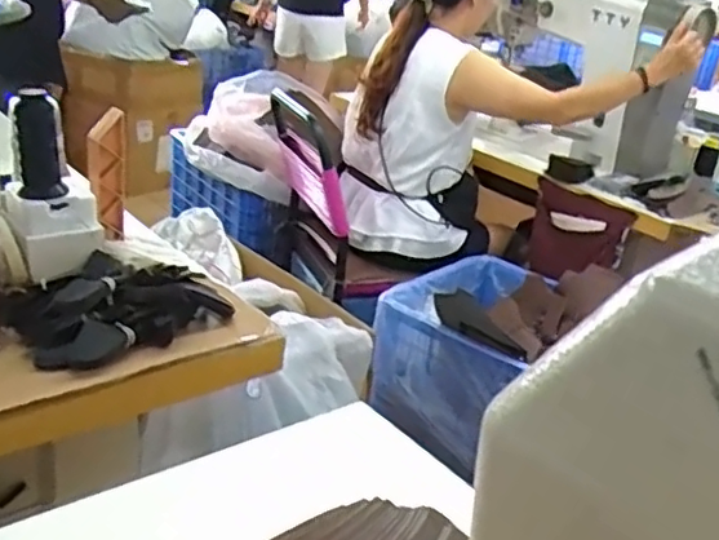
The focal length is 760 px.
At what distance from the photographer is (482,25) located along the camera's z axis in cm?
175.1

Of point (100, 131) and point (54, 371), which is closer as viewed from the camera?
point (54, 371)

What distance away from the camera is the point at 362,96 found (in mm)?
1696

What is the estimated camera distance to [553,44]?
1.991 meters

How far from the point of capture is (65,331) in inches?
30.13

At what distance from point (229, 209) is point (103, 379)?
1345mm

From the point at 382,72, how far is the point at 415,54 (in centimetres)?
8.8

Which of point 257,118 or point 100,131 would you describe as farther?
point 257,118

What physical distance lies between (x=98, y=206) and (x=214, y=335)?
0.823 feet

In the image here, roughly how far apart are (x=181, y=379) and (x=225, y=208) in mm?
1305

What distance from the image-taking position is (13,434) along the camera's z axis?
0.712 m

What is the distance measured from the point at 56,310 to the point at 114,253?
21.0cm

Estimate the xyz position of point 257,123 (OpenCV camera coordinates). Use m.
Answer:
(-0.268, -0.385, 1.996)

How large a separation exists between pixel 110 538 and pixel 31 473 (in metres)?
0.303

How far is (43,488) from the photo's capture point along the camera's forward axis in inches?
34.06

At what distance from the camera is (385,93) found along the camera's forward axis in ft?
5.436

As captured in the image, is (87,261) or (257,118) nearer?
(87,261)

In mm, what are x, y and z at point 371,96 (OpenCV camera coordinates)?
(25, -381, 1669)

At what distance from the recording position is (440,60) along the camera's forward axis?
62.24 inches

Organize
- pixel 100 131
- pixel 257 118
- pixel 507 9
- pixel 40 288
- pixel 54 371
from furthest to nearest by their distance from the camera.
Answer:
pixel 257 118 > pixel 507 9 > pixel 100 131 > pixel 40 288 > pixel 54 371

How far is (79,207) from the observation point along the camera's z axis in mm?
931

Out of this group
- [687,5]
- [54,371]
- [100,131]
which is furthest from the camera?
[687,5]

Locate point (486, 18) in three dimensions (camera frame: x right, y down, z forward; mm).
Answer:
(289, -575, 1742)
